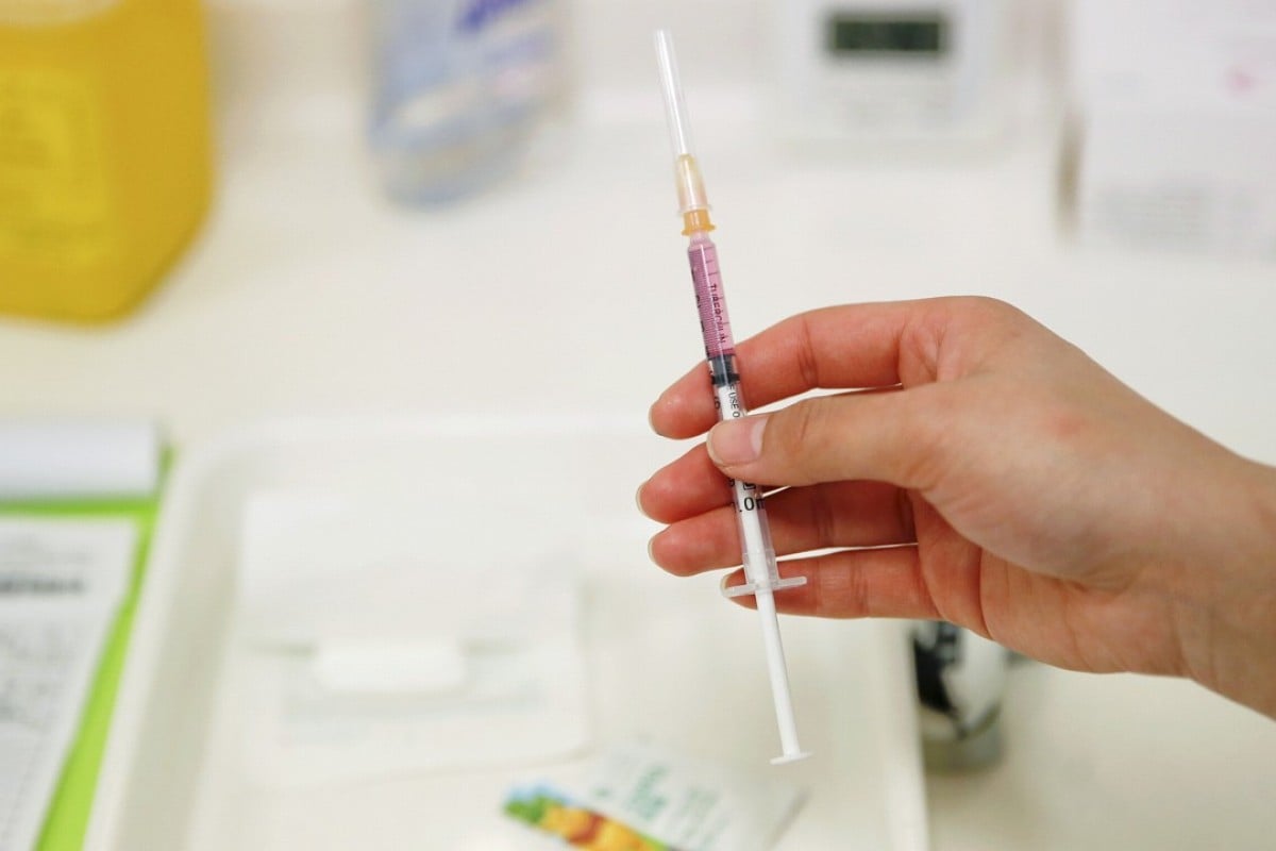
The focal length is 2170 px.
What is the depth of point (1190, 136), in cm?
61.8
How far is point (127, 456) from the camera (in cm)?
56.8
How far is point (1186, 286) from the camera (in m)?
0.64
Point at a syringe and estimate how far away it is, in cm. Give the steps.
Position in the image: (727, 391)
Opposite edges: (661, 30), (793, 760)
Span in the image = √((793 - 661)² + (760 - 30)²) = 742 px
True span ≈ 16.0 cm
Distance from the camera = focal length · true span / span in the image = 2170 · 16.0 / 742 = 46.8 cm
